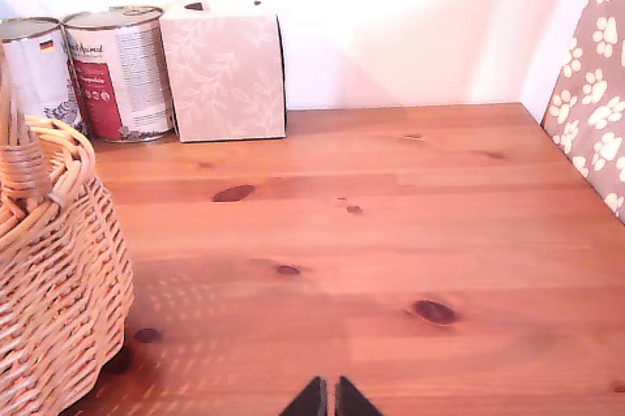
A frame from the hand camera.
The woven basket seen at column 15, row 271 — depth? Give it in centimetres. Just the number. 23.8
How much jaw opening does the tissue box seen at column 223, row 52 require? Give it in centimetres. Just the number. 11.2
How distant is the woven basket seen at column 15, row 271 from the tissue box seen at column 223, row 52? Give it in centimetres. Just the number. 39.6
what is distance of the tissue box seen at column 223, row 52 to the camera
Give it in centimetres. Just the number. 57.2
